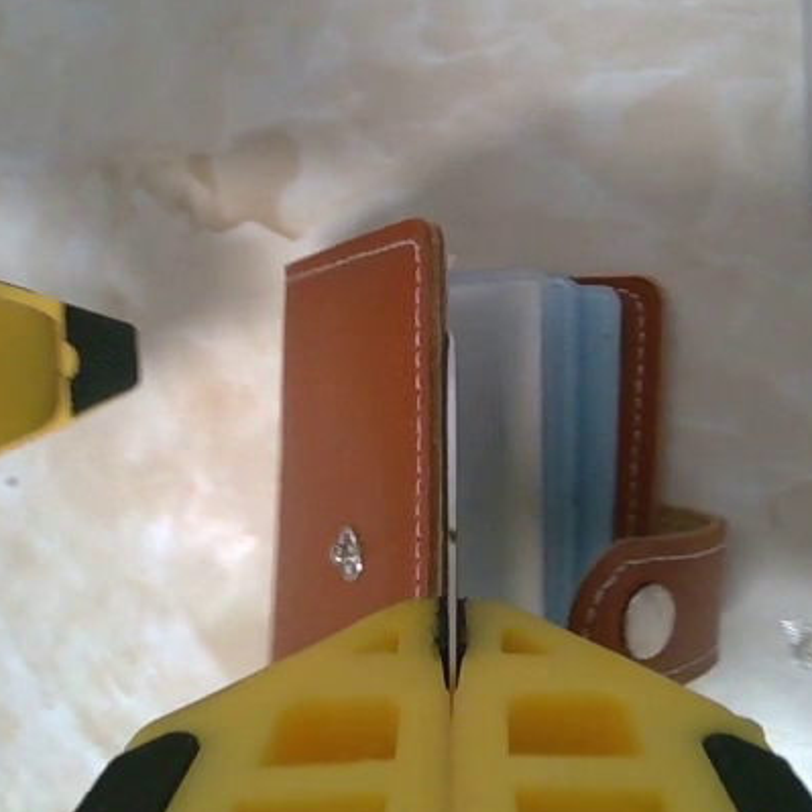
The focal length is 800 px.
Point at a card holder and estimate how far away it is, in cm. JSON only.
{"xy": [365, 513], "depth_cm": 12.5}
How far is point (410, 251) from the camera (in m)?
0.116
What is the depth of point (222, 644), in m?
0.199
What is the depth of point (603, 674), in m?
0.072
